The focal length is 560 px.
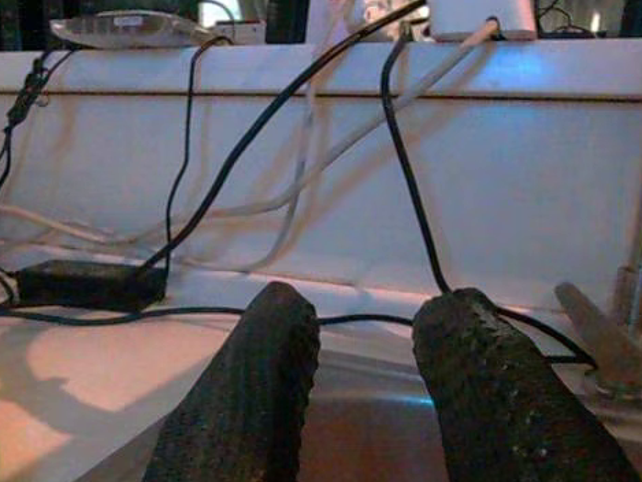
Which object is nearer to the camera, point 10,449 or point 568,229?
point 10,449

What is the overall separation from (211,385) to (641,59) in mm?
383

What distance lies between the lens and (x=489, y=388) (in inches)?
2.81

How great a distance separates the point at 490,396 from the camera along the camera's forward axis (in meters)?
0.070

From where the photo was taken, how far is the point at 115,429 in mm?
311

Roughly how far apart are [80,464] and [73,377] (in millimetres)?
112

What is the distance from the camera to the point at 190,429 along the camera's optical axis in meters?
0.065

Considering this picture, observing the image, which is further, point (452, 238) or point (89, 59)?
point (89, 59)

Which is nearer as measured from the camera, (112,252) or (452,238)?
(452,238)

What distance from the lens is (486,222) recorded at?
41.6cm

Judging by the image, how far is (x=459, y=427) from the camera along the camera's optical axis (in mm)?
77

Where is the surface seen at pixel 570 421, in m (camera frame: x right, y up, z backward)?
(0.029, -0.021, -0.063)

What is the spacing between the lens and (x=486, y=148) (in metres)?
0.406

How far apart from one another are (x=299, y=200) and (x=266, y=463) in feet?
1.343

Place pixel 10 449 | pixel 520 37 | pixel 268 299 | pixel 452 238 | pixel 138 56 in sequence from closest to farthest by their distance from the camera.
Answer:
pixel 268 299 < pixel 10 449 < pixel 520 37 < pixel 452 238 < pixel 138 56

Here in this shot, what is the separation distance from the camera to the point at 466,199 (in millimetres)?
417

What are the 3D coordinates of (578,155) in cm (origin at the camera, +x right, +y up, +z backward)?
(18.2, 6.0, -38.5)

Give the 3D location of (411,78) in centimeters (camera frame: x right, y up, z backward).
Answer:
(6.6, 11.7, -40.0)

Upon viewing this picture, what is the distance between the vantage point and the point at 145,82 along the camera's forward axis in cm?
49.6

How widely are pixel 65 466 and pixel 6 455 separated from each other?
0.110 ft

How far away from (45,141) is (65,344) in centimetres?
23.9

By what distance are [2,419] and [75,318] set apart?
0.174 metres

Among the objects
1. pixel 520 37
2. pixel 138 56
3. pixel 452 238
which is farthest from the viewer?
pixel 138 56
